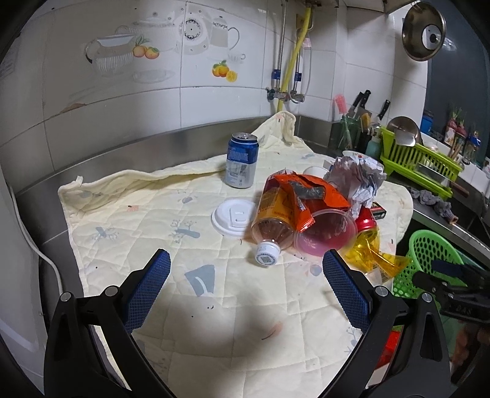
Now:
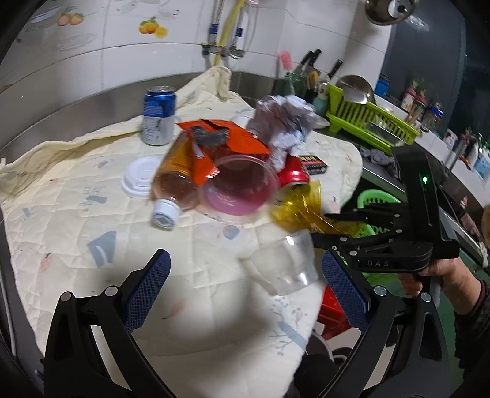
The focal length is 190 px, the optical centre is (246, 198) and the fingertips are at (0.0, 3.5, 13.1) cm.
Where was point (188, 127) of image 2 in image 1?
[284, 180]
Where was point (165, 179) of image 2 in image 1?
[266, 225]
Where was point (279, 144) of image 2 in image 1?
[357, 198]
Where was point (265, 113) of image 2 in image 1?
[344, 170]
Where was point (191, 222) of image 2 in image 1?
[282, 261]
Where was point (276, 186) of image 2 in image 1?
[354, 234]
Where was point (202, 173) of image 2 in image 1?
[302, 223]
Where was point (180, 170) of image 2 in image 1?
[281, 217]
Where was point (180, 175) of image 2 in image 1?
[280, 222]
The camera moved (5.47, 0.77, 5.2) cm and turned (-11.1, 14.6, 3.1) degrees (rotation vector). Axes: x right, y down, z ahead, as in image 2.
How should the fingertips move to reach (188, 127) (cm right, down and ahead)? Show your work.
Same point in image 1: (284, 180)
Lens distortion: too large to triangulate
Depth by eye ≈ 20.9 cm
Right of the camera ≈ -7.0 cm
Down from the camera ≈ -8.5 cm
Offset = (right, down, depth) − fingertips = (-7.0, -8.5, 20.9) − (0.0, 3.5, 13.1) = (-7.0, -12.0, 7.8) cm
Between the fingers? no
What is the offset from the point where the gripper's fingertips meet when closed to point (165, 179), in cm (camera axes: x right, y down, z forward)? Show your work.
Same point in image 1: (266, 225)
Lens distortion: too large to triangulate
Depth by eye ≈ 20.0 cm
Right of the camera ≈ -9.2 cm
Down from the camera ≈ -2.1 cm
Offset = (right, down, depth) − fingertips = (-9.2, -2.1, 20.0) − (0.0, 3.5, 13.1) = (-9.2, -5.6, 6.9) cm
Between the fingers? no
